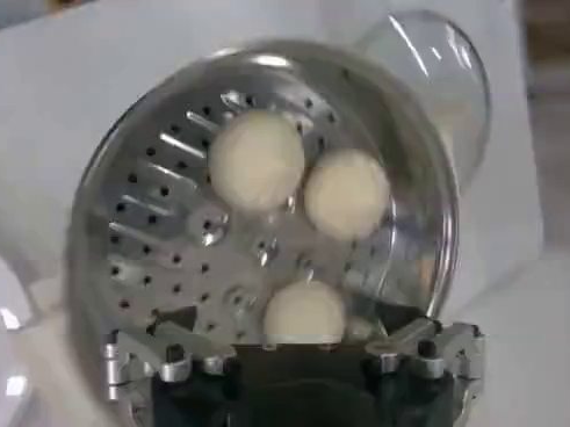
The depth of the surface at (80, 312) is 21.8 cm.
From the lens, the surface at (156, 140) is about 27.4 cm away.
Going straight from the surface at (348, 232) to the surface at (156, 140) covers 17.1 cm.
Measured from the camera, the surface at (419, 273) is 34.6 cm away.
Of the surface at (498, 118) and the surface at (136, 267), the one nearer the lens is the surface at (136, 267).
